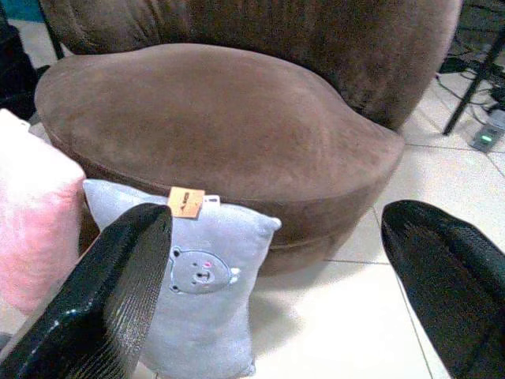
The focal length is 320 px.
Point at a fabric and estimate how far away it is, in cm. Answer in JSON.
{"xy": [241, 125], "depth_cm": 57.7}
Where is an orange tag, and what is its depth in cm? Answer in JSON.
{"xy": [185, 200], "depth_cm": 45.4}
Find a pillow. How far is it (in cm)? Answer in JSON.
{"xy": [199, 337], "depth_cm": 52.1}
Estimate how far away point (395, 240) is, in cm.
9.4
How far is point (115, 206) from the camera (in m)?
0.461
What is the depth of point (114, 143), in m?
0.555
